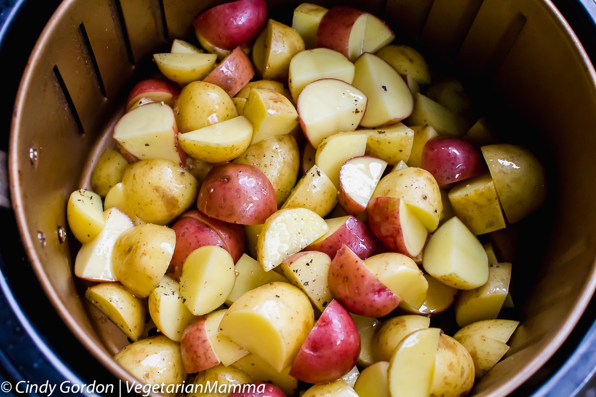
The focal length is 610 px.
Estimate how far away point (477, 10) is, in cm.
33.3
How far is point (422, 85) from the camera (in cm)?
36.4
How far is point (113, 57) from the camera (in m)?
0.327
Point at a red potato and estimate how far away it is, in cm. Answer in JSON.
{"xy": [328, 347], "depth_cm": 26.4}
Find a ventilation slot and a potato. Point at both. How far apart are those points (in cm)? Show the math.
Ventilation slot: pixel (68, 100), depth ≈ 30.5 cm
Potato: pixel (270, 322), depth ≈ 25.8 cm
Difference in the image plane ≈ 14.5 cm
Depth difference = 30.5 − 25.8 = 4.7 cm
Straight-line distance = √(difference in the image plane² + depth difference²) = √(14.5² + 4.7²) = 15.2 cm
